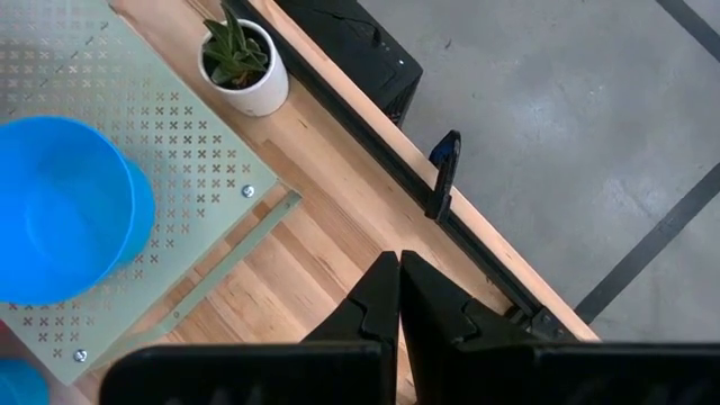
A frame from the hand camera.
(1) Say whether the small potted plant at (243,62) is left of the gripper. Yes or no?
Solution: Yes
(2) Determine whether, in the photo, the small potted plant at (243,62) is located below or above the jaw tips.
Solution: Above
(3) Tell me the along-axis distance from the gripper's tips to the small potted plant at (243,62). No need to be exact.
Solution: 11 in
